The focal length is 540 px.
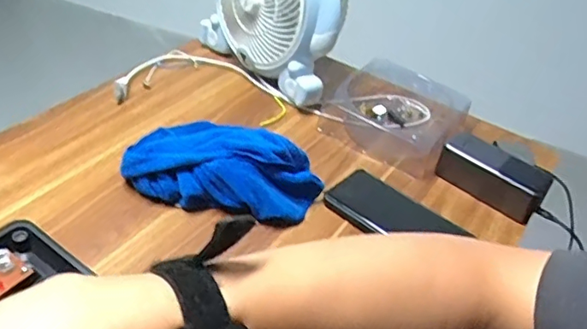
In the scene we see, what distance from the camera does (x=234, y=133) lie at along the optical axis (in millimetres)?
618

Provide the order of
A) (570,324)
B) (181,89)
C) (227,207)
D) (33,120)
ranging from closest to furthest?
1. (570,324)
2. (227,207)
3. (33,120)
4. (181,89)

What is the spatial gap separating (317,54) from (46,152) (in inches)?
15.09

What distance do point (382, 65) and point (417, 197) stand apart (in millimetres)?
253

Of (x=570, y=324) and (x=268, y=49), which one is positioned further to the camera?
(x=268, y=49)

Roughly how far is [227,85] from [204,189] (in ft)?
0.908

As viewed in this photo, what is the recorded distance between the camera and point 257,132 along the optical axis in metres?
0.629

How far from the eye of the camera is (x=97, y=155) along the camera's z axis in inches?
27.01

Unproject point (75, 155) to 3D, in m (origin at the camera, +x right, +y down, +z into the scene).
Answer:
(-0.275, -0.012, 0.684)

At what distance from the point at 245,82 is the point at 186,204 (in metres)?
0.308

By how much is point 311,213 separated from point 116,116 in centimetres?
32.0

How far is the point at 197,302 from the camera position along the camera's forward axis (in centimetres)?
23.0

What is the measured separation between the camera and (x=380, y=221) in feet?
2.001

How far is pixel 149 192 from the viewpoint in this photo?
611mm

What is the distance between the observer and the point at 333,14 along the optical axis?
2.439ft

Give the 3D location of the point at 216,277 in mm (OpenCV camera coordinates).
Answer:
(-36, 52, 249)

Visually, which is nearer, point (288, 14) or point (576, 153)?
point (288, 14)

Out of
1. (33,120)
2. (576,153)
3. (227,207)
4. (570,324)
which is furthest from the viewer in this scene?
(576,153)

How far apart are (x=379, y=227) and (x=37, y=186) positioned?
398 mm

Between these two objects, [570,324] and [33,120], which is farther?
[33,120]

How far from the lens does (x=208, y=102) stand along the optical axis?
2.596ft

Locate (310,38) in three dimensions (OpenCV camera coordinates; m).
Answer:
(0.024, -0.179, 0.766)

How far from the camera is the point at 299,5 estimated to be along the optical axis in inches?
30.07
